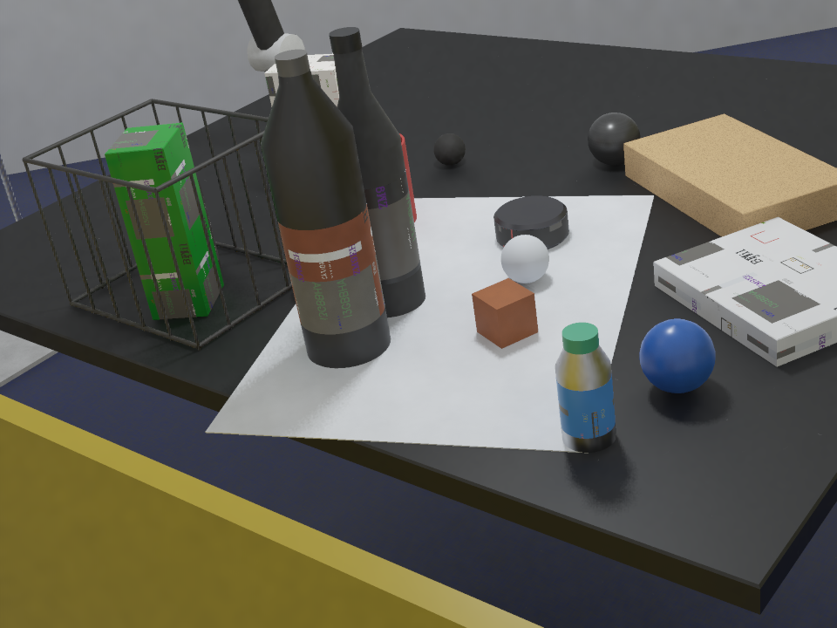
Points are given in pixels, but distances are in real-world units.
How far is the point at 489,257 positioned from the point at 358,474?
868 millimetres

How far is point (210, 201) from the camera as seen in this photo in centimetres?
162.5

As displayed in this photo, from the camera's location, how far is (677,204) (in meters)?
1.40

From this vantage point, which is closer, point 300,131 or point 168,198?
point 300,131

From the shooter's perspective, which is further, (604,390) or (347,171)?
(347,171)

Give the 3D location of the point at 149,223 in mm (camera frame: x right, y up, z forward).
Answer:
(-289, 97, 1281)

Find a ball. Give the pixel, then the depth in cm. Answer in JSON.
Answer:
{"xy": [525, 259], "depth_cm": 126.2}

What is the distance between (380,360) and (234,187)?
0.55m

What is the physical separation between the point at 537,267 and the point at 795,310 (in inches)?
10.86

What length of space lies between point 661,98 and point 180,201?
2.534 feet

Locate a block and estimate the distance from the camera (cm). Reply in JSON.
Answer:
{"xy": [505, 312], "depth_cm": 117.0}

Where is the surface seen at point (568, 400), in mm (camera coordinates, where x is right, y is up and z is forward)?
(126, -73, 1000)

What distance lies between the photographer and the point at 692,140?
1455 millimetres

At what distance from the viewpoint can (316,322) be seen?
1.18m

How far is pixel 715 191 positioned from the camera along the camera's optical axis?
1.32m

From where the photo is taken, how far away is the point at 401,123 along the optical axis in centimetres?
177.9

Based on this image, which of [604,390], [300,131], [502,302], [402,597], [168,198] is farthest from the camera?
[168,198]

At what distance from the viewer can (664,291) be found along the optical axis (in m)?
1.24

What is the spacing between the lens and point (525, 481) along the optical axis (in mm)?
1000
